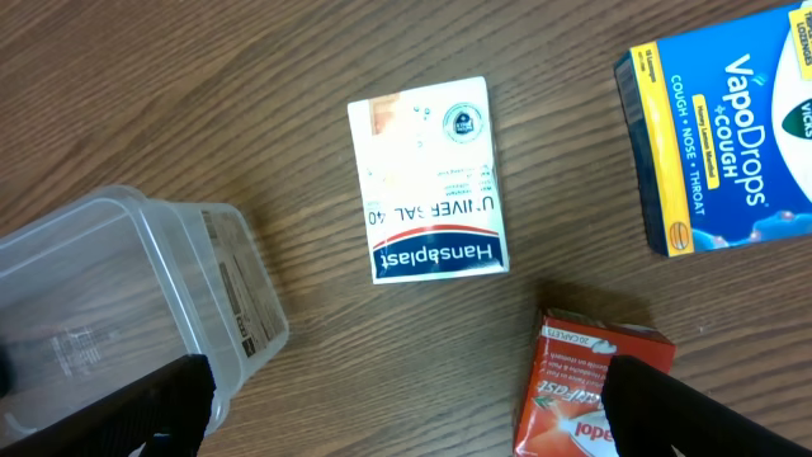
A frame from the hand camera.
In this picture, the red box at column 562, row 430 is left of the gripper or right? Right.
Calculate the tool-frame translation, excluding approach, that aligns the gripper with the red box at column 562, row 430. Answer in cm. 9.2 cm to the right and 13.3 cm down.
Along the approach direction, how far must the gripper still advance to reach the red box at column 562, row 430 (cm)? Approximately 9.4 cm.
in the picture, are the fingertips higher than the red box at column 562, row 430 Yes.
